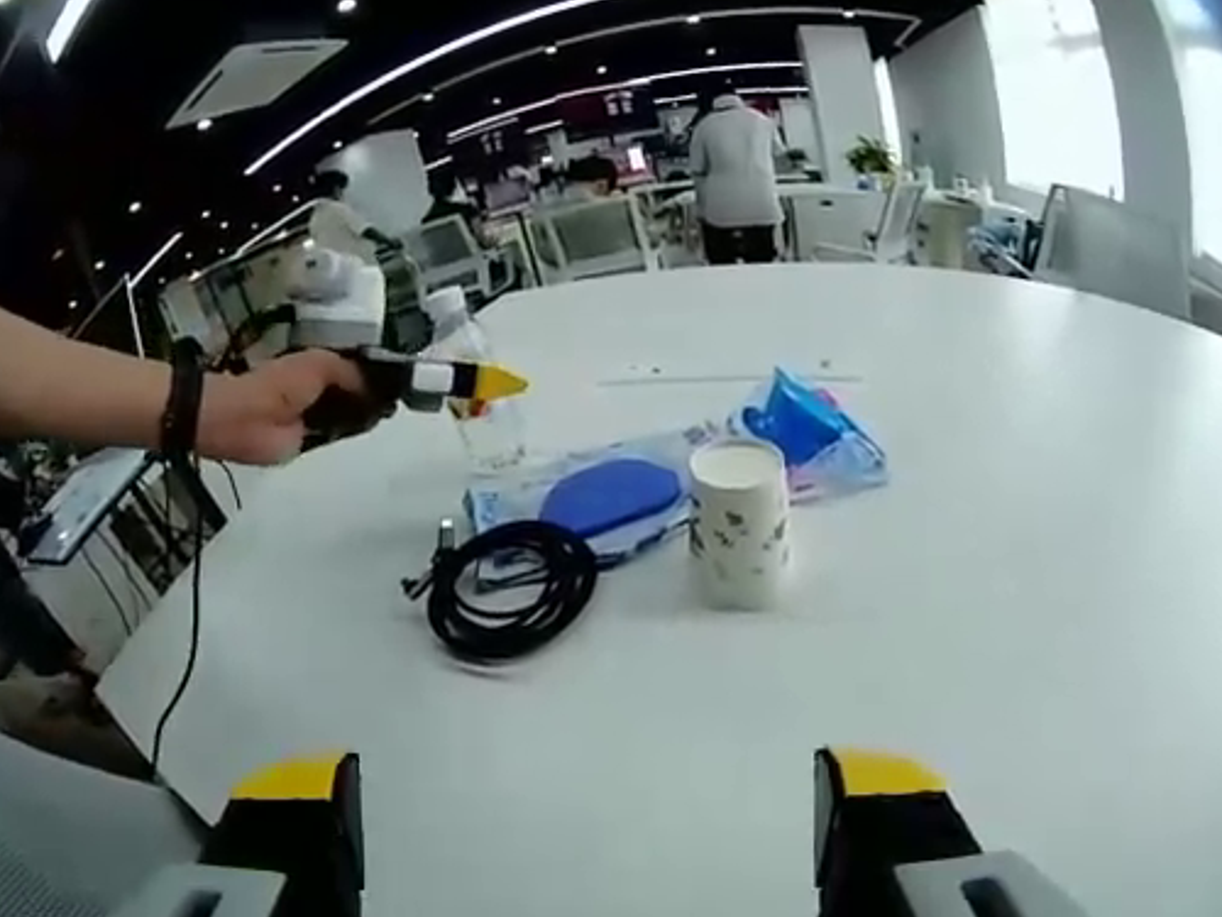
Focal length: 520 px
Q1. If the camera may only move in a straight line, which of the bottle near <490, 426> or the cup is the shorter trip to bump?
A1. The cup

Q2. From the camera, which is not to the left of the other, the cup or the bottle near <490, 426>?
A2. The cup

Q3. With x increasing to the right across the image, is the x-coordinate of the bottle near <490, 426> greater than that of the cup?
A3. No

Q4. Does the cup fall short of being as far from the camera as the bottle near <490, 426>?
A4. Yes

